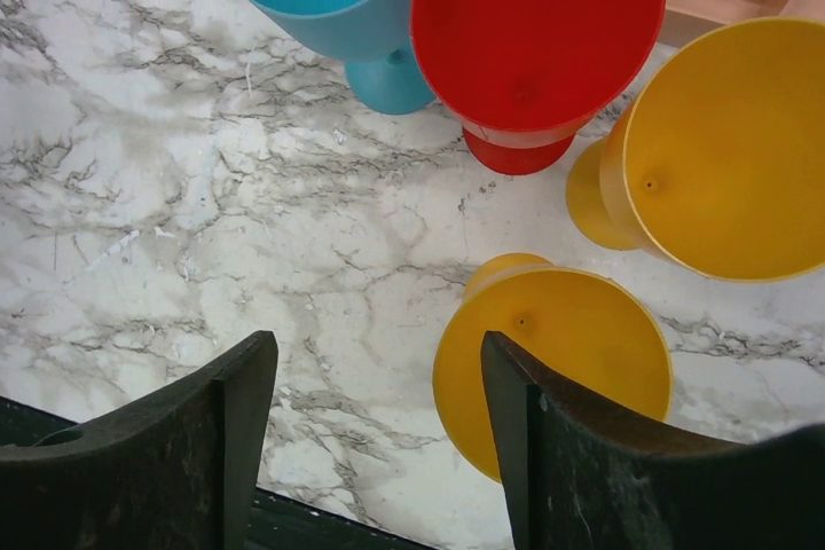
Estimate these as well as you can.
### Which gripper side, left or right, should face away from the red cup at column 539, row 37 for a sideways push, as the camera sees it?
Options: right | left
left

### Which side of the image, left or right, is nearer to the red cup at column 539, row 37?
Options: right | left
right

